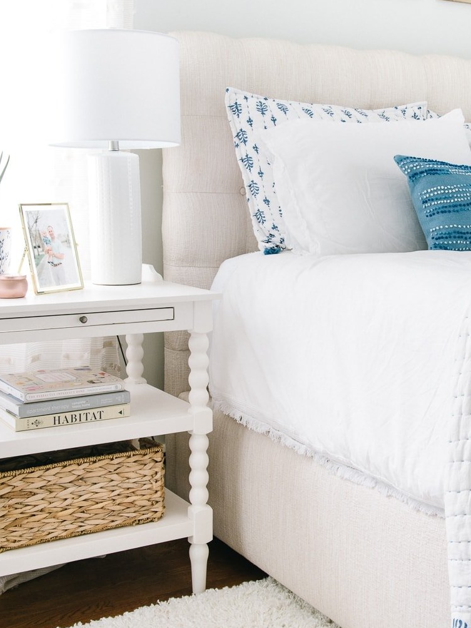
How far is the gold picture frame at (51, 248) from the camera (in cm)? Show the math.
Opposite edges: (43, 203), (59, 292)
Real span: about 20.7 cm
Apparent span = sqrt((59 - 43)^2 + (292 - 203)^2) = 90 px
Focal length: about 860 px
Depth = focal length * real span / apparent span = 860 * 20.7 / 90 = 197.8 cm
